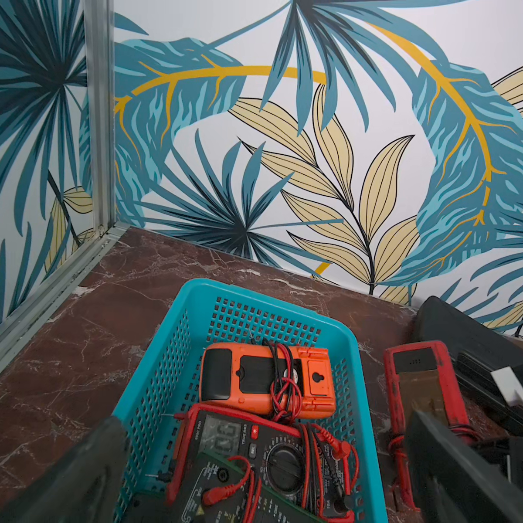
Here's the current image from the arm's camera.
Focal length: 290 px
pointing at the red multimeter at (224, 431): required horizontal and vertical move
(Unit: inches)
Slide 1.6 inches left and 7.1 inches down.
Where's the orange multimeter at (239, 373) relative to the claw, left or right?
I'd say left.
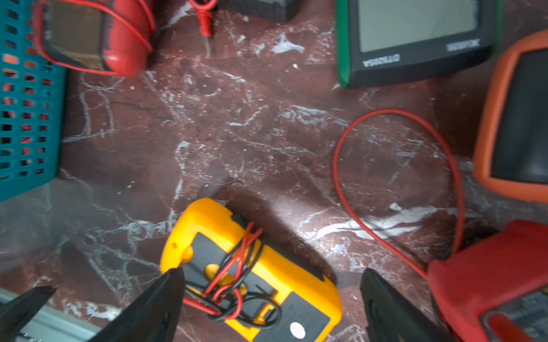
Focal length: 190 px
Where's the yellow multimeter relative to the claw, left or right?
I'd say left.
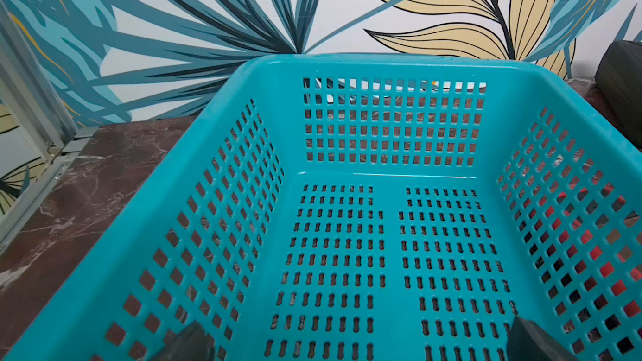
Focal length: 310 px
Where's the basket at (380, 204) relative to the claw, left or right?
I'd say right.
